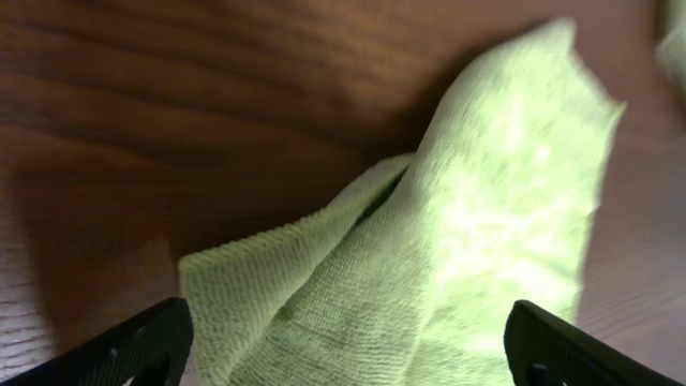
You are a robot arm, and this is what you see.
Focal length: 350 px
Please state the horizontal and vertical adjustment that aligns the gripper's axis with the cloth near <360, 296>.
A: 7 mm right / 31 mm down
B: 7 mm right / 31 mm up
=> A
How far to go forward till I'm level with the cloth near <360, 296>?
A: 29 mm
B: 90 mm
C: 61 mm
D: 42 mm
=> D
